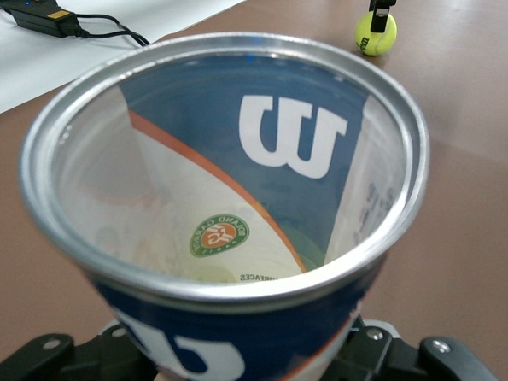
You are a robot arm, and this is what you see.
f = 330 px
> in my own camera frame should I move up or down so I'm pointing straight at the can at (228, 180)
Up
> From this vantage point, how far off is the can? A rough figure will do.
5 inches
